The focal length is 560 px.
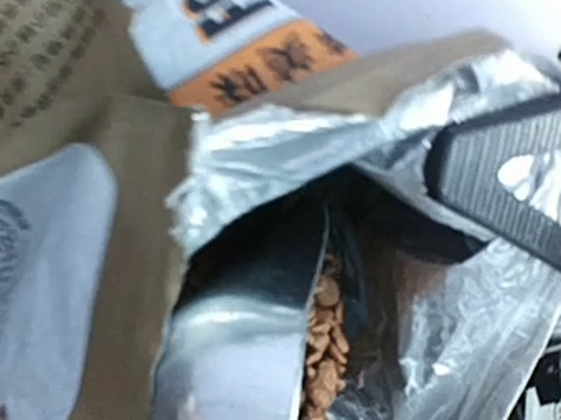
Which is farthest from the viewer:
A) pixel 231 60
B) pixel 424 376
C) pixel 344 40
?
pixel 344 40

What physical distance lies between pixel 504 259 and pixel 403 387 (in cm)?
5.6

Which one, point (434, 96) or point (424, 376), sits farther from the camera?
point (424, 376)

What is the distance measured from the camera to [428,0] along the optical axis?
565mm

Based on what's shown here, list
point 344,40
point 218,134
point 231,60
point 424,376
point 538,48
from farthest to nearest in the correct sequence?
point 344,40 → point 538,48 → point 424,376 → point 231,60 → point 218,134

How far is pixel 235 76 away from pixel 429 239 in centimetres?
6.4

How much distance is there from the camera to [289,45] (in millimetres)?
118

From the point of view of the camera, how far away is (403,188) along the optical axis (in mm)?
120

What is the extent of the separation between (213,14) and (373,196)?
6.2 cm

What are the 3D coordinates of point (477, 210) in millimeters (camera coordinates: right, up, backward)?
(41, 0, -112)

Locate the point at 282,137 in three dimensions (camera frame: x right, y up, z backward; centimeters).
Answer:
(0.0, 1.2, -9.2)

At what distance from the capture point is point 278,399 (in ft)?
0.297

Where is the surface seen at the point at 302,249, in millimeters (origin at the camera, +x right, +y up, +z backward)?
(5, -9, -120)

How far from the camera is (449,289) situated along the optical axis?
0.462 feet

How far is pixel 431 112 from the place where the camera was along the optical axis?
0.102m

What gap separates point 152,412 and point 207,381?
1.4cm

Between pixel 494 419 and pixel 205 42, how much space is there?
0.440ft

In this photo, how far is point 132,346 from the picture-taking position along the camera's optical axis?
0.319 ft

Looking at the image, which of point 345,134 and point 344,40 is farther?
point 344,40

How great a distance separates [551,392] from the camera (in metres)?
1.181

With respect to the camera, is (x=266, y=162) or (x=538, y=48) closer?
(x=266, y=162)

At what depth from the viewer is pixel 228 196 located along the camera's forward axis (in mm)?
93
